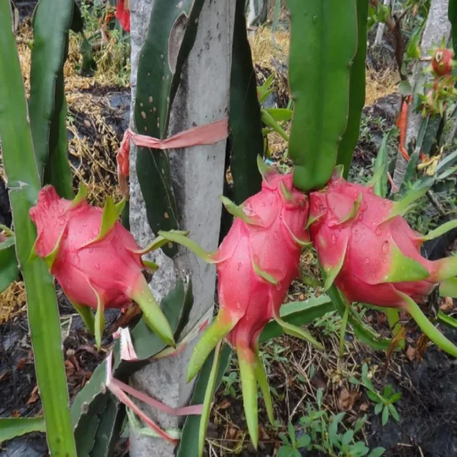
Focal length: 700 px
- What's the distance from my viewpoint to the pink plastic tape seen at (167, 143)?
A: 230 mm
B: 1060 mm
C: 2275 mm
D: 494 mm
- D
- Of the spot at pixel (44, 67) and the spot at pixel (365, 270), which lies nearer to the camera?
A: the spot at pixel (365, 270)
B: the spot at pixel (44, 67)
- A
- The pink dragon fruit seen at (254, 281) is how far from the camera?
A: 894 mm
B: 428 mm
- B
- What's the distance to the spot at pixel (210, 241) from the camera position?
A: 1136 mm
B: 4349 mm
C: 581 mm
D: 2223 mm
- C
